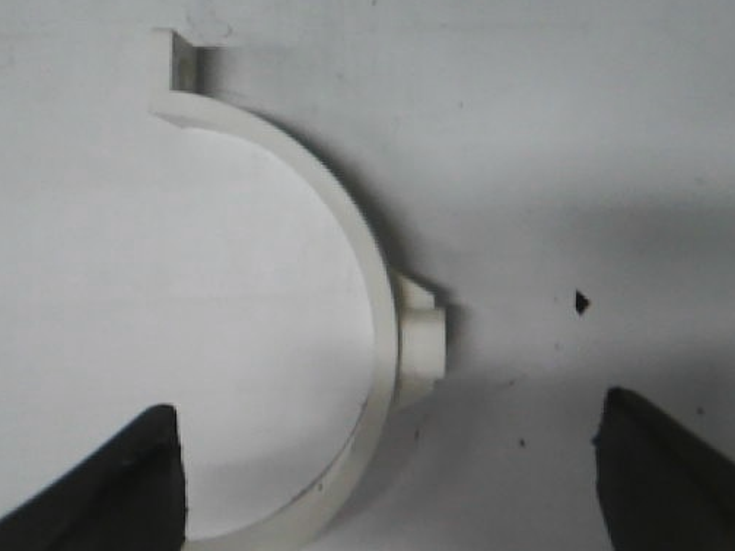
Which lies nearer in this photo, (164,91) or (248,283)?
(164,91)

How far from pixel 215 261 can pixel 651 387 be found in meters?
0.123

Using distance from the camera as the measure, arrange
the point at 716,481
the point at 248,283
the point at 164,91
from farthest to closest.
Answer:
1. the point at 248,283
2. the point at 164,91
3. the point at 716,481

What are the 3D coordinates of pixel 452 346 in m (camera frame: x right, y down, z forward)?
(0.023, 0.019, 0.197)

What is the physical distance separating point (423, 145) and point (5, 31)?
0.120 m

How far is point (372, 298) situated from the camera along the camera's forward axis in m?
0.178

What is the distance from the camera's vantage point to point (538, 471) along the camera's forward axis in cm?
19.5

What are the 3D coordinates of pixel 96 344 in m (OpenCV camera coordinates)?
(-0.075, 0.019, 0.202)

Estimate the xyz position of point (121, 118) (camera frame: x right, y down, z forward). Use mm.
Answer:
(-68, -43, 200)

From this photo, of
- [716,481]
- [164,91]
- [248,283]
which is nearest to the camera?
[716,481]

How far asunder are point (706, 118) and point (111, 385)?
6.98 inches

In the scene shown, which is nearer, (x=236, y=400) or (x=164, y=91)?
(x=164, y=91)

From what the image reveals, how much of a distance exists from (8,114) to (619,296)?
175 millimetres

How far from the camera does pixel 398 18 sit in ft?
0.641

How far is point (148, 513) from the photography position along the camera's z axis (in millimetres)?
99

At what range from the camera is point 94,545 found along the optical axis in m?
0.084

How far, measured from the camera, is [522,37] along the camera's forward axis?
0.636ft

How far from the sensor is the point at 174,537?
0.108 metres

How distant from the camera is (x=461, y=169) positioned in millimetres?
195

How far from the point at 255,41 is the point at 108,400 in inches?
4.20

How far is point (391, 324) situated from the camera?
178 millimetres

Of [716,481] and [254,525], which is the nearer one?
[716,481]

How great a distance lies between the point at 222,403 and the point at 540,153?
4.36 inches
